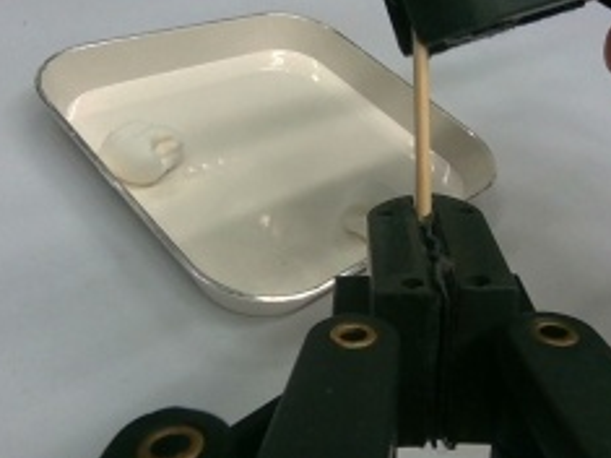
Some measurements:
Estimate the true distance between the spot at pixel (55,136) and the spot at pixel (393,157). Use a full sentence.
The straight-line distance between the spot at pixel (55,136) and the spot at pixel (393,157) is 14.1 centimeters.
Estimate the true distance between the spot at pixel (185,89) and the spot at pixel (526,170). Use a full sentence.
The straight-line distance between the spot at pixel (185,89) and the spot at pixel (526,170) is 17.0 centimeters.
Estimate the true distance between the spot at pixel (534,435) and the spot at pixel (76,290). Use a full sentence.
The straight-line distance between the spot at pixel (534,435) and the spot at pixel (76,290) is 15.7 centimeters.
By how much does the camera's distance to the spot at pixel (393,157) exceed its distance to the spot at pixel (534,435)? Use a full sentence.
The extra depth of the spot at pixel (393,157) over the spot at pixel (534,435) is 19.9 centimeters.
